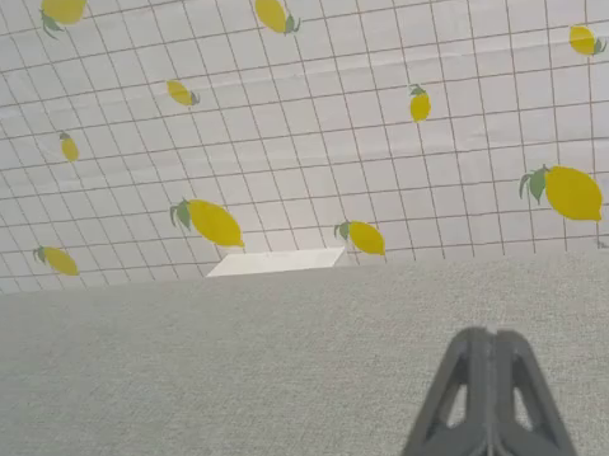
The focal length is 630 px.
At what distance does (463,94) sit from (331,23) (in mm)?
203

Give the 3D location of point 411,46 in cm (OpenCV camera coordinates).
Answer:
(14.7, -24.8, 87.3)

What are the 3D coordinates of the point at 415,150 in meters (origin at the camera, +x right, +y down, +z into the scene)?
(0.164, -0.115, 0.934)

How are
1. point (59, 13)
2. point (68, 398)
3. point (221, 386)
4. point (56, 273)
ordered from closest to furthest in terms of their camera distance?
point (221, 386) < point (68, 398) < point (59, 13) < point (56, 273)

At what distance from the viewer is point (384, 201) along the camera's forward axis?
3.246 feet

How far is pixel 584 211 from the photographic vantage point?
2.853ft

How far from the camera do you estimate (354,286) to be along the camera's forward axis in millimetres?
444

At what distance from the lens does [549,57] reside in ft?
2.636

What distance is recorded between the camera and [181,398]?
36.3cm

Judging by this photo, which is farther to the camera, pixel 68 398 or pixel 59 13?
pixel 59 13

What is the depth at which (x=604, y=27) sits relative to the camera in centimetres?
76.2

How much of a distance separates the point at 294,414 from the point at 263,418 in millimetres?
16

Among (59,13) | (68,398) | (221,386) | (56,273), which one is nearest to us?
(221,386)

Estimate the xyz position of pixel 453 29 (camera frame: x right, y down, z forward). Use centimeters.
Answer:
(19.9, -26.5, 84.2)

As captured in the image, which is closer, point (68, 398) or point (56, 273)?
point (68, 398)

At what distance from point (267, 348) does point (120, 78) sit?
0.778 meters

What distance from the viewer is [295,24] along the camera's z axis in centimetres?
92.3

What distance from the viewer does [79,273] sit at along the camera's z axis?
4.238 ft

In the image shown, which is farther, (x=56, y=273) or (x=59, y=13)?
(x=56, y=273)

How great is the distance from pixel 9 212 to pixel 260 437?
3.604ft

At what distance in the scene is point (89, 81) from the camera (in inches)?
42.86

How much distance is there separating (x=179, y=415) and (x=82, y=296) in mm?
255
